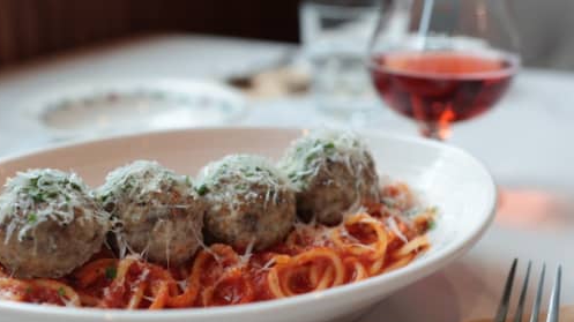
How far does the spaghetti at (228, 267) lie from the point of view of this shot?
Approximately 0.467 meters.

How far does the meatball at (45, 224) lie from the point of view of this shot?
Approximately 0.435 meters.

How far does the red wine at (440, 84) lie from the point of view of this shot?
Approximately 0.626 meters.

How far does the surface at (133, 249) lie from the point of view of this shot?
Approximately 0.460 meters.

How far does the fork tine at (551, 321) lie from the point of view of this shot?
Approximately 0.450 meters.

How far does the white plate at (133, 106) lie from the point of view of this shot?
Approximately 0.818 meters.

